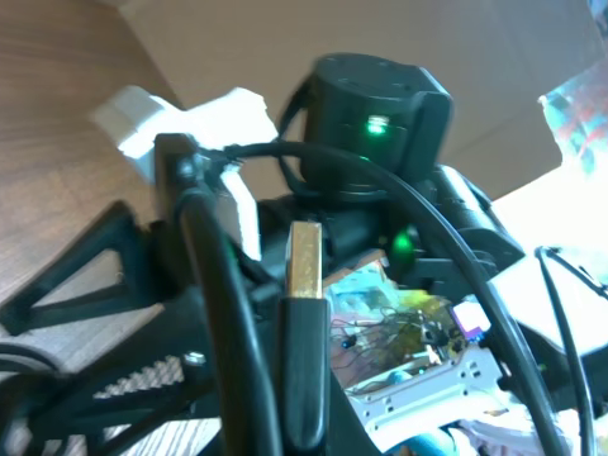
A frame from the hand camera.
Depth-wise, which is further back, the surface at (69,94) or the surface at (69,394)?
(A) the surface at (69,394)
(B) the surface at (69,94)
(B) the surface at (69,94)
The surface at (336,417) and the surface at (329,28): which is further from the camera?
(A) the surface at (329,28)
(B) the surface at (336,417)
(A) the surface at (329,28)
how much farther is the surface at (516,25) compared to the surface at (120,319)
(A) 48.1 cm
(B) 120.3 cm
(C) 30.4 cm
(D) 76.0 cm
(C) 30.4 cm
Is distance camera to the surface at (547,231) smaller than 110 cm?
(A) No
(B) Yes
(A) No
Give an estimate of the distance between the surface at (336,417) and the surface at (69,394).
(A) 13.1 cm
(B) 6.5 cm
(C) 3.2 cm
(A) 13.1 cm
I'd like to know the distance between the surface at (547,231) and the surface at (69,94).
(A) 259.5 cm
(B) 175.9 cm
(A) 259.5 cm
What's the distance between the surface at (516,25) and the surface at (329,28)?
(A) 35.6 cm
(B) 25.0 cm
(A) 35.6 cm
